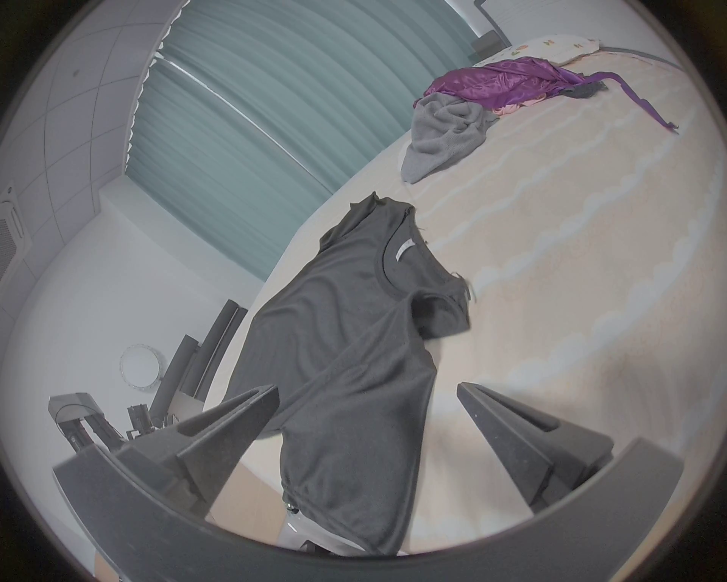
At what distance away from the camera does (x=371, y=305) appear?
0.22 m

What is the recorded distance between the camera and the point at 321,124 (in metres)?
1.20

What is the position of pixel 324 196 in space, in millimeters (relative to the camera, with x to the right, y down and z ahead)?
(-353, -859, 1661)

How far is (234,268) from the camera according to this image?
2293 mm

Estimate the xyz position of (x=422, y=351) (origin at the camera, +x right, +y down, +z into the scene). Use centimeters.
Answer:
(4.3, 4.4, 13.7)

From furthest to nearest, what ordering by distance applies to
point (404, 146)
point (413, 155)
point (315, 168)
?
point (315, 168), point (404, 146), point (413, 155)

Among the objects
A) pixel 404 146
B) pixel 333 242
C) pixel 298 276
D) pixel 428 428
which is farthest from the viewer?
pixel 404 146

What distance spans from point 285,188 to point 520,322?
6.466ft

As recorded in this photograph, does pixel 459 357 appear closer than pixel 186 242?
Yes

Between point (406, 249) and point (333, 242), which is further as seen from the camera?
point (333, 242)

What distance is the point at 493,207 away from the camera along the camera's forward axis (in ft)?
0.56

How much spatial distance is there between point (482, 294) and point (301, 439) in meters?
0.22

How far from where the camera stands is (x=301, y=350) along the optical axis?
280mm

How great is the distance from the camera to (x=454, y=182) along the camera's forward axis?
251 mm

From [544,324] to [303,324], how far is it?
1.034ft

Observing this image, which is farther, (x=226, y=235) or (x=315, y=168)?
(x=226, y=235)

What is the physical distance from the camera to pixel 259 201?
1.71 metres

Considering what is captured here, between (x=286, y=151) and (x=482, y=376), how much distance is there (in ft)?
6.17

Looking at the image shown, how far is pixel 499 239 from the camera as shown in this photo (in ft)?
0.48

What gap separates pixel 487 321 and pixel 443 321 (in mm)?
33

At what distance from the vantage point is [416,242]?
0.750 feet

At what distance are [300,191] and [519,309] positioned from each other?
6.269ft

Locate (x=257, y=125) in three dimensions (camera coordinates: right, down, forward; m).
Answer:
(-0.862, -1.348, 1.174)
